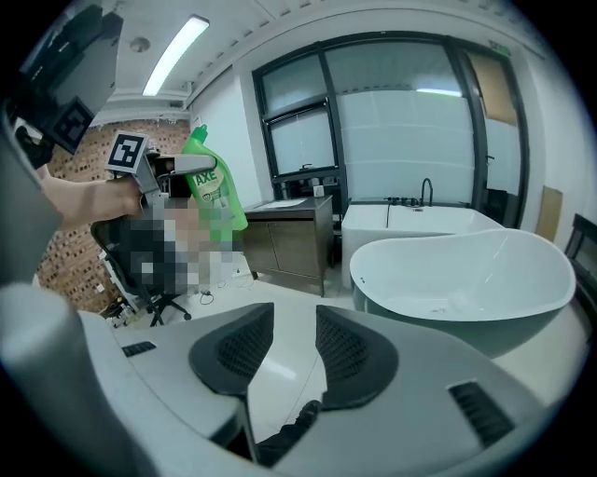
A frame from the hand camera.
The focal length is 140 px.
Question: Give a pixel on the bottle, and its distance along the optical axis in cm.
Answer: column 215, row 191, 24 cm

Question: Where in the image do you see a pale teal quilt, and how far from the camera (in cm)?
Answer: I don't see the pale teal quilt anywhere in the frame.

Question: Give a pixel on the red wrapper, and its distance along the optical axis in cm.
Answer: I don't see any red wrapper in this image.

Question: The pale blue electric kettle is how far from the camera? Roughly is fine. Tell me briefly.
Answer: I can't tell, because I don't see any pale blue electric kettle.

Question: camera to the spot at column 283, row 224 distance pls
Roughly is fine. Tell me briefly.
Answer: Along the camera's viewing axis, the spot at column 283, row 224 is 94 cm out.

